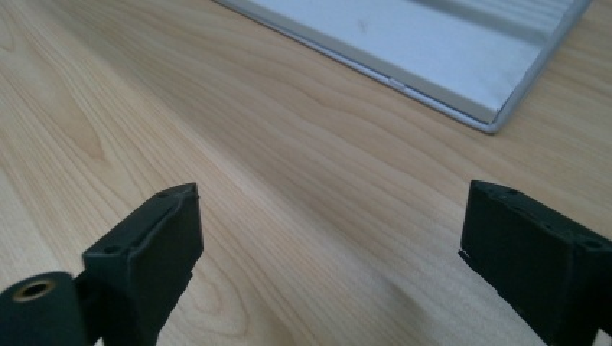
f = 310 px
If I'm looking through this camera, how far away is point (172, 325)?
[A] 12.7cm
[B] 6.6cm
[A]

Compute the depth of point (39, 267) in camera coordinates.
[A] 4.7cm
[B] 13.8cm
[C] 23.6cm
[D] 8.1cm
[B]

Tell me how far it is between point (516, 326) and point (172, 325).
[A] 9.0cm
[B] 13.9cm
[B]

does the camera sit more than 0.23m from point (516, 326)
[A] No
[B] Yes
[A]

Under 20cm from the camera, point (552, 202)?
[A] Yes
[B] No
[A]

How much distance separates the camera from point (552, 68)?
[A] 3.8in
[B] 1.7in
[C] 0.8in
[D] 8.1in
[D]

